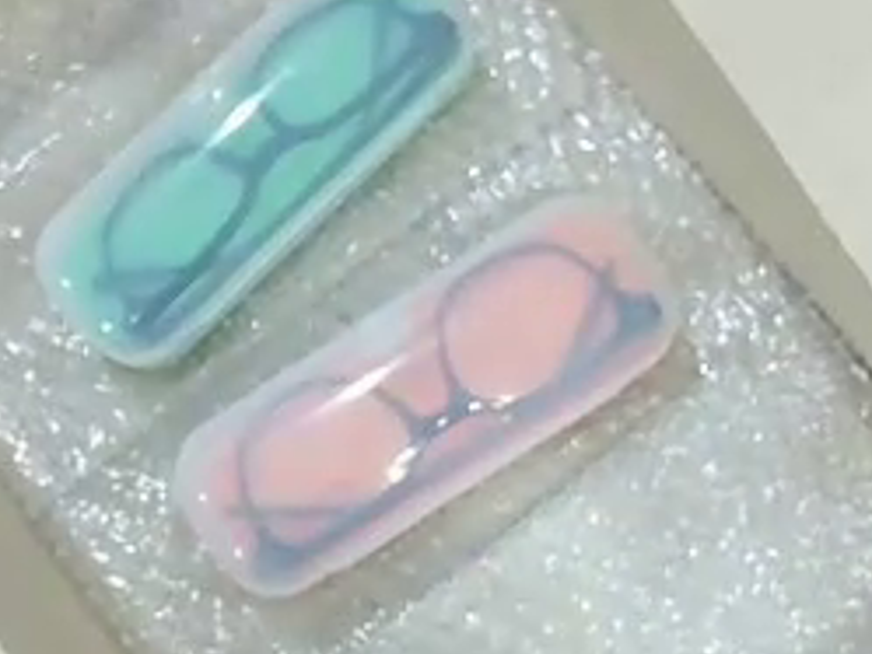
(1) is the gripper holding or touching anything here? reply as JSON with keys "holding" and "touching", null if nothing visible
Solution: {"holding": null, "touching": null}
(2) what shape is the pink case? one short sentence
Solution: It's a long rectangle with rounded corners.
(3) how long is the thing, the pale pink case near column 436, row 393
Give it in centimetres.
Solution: 17.6 cm
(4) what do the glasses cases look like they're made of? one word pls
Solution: Plastic
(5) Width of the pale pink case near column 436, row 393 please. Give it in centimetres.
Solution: 6.6 cm
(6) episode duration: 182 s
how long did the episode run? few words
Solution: 182 seconds
